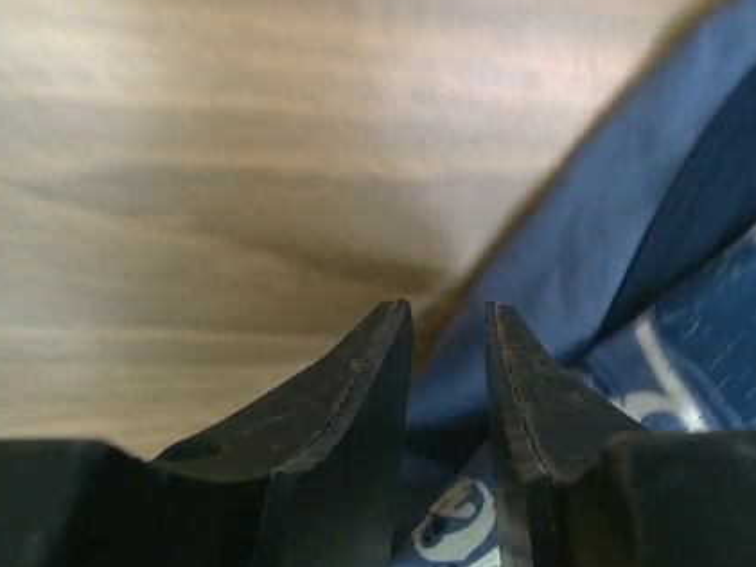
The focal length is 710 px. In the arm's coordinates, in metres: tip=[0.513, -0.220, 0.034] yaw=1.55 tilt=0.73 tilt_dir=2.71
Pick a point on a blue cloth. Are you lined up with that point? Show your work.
Blue cloth: pixel (726, 291)
Going straight down, the gripper lands at: (426, 295)
Error right in the image ~ 0.059 m
Error up in the image ~ 0.003 m
Image right, in the arm's axes = (cos(yaw), sin(yaw)) = (cos(1.55), sin(1.55)) = (0.021, 1.000)
Image up, in the arm's axes = (-sin(yaw), cos(yaw)) = (-1.000, 0.021)
Move = error right * image right + error up * image up = 0.059 * (0.021, 1.000) + 0.003 * (-1.000, 0.021) = (-0.002, 0.059) m
Goal = tip + move = (0.513, -0.220) + (-0.002, 0.059) = (0.511, -0.161) m
Length of the move = sqrt((-0.002)**2 + 0.059**2) = 0.059 m
Lined up (within 0.02 m)? 0.059 >= 0.02, so no
